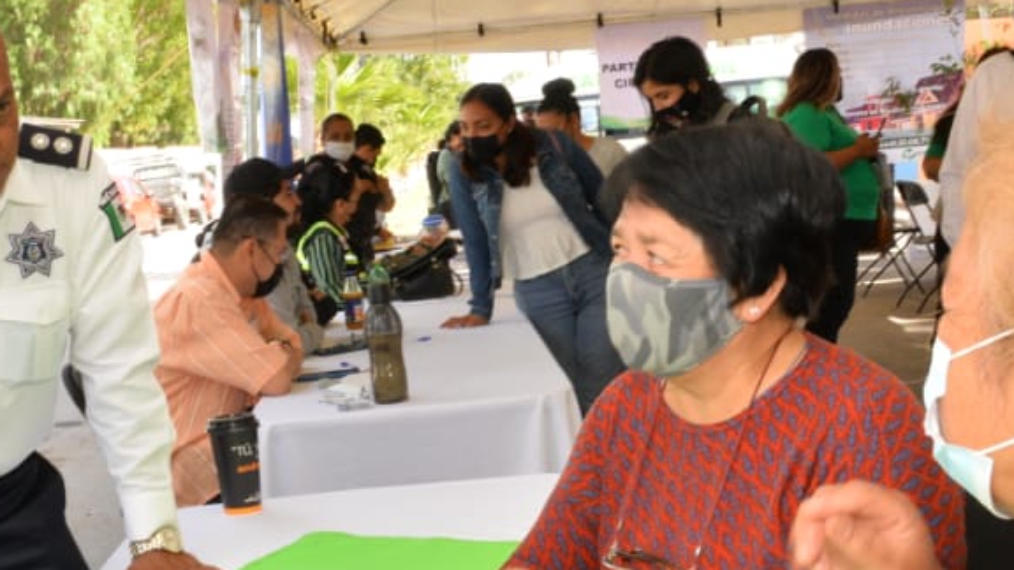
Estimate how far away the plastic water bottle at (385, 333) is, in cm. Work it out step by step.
Edge pixels: (377, 262), (391, 404)
Real size ≈ 39.1 cm
Apparent size = √((391 − 377)² + (404 − 262)²) = 143 px
Focal length ≈ 1390 px
Distance from the camera = focal length × real size / apparent size = 1390 × 39.1 / 143 = 380.1 cm
